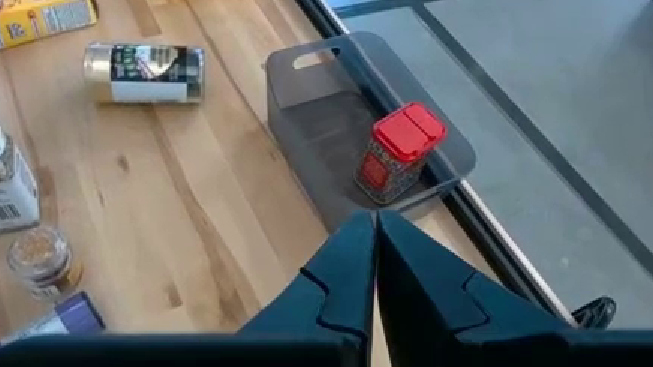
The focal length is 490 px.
Does the red box at <402, 155> fall at a range of less than 20 cm from the camera? True or false?
Answer: False.
From the camera, how far is the surface at <529, 104>?
Answer: Roughly 191 cm.
The surface at <494, 116> is how far from the camera?
Answer: Roughly 184 cm.
Let me know the depth of the surface at <605, 108>.
Answer: Roughly 197 cm.
Which of these two is further from the camera: the surface at <583, 277>, the surface at <11, 150>?
Answer: The surface at <583, 277>.
Give me the range from the camera to the surface at <235, 246>.
Answer: Roughly 45 cm.
If I drew a straight line from the surface at <235, 246> to the red box at <402, 155>, how long would it be?
Answer: Roughly 17 cm.
Tell me how far into the scene the surface at <599, 262> sits, measured from the camera.
Answer: Roughly 155 cm.
